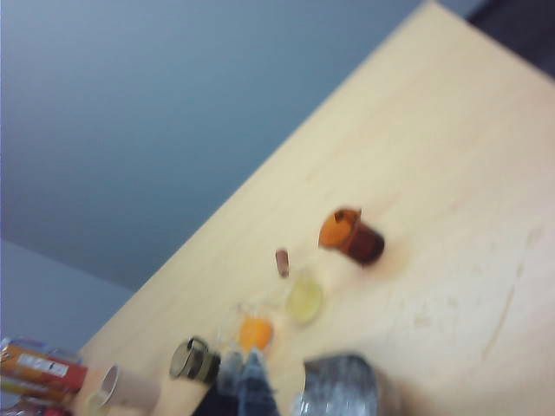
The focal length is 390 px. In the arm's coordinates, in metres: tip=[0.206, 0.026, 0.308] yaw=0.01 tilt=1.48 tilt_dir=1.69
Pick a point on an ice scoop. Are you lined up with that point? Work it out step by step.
Ice scoop: at (342, 385)
Going straight down, the gripper lands: below the image
Offset right in the image ≈ -0.183 m
Offset up in the image ≈ 0.138 m
Image right, in the arm's axes = (cos(yaw), sin(yaw)) = (cos(0.01), sin(0.01)) = (1.000, 0.010)
Image up, in the arm's axes = (-sin(yaw), cos(yaw)) = (-0.010, 1.000)
Move = offset right × image right + offset up × image up = -0.183 × (1.000, 0.010) + 0.138 × (-0.010, 1.000) = (-0.184, 0.136) m
New position = tip + move = (0.206, 0.026) + (-0.184, 0.136) = (0.022, 0.162) m
Distance to move = √((-0.184)² + 0.136²) = 0.229 m
Lined up (within 0.02 m)? 0.229 ≥ 0.02, so no
